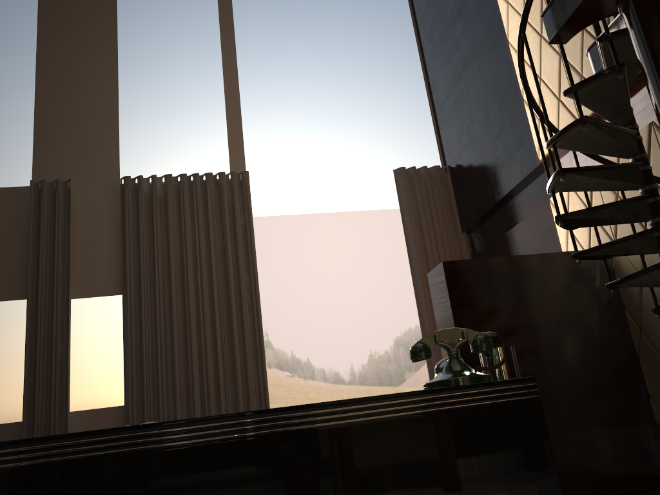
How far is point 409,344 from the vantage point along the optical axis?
6615 millimetres

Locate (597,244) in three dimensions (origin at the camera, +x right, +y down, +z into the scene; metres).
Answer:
(1.90, -0.02, 4.07)

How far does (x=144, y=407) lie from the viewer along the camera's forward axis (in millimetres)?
5262

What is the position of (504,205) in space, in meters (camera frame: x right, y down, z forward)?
(1.69, -0.41, 5.52)

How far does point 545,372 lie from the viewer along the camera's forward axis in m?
3.61

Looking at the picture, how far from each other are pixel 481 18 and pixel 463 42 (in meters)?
0.44

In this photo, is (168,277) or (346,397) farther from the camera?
(346,397)

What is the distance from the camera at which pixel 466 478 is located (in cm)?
109

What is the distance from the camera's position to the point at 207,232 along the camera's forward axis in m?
5.92

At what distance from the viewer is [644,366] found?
370 centimetres

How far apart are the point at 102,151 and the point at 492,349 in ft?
18.7

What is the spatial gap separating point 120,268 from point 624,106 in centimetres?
468

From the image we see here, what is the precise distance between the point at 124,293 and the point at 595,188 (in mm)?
4358

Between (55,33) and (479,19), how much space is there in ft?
15.3

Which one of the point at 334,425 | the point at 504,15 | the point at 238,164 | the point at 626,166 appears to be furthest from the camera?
the point at 238,164

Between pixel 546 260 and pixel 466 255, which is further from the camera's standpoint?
pixel 466 255

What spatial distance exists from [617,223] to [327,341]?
4.03 metres

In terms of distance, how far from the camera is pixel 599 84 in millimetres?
2673

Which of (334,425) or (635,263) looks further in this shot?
(635,263)

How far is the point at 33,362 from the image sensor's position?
5275 mm

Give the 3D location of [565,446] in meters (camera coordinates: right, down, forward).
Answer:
(1.43, 1.21, 3.47)

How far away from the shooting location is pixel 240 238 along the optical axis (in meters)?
5.91

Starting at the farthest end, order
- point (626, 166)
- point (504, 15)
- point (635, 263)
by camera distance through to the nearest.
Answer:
1. point (504, 15)
2. point (635, 263)
3. point (626, 166)
